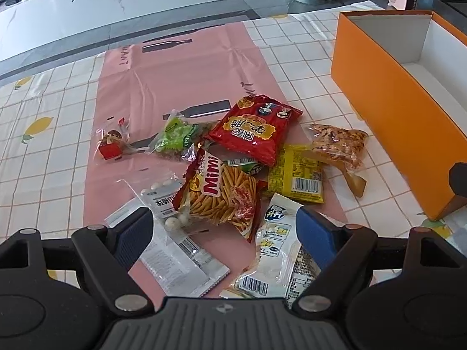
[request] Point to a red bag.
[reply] (254, 126)
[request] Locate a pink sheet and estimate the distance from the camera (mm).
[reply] (180, 77), 512 millimetres
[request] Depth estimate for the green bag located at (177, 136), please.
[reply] The camera is 387 millimetres from the green bag located at (177, 136).
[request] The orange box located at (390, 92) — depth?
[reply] 341 millimetres.
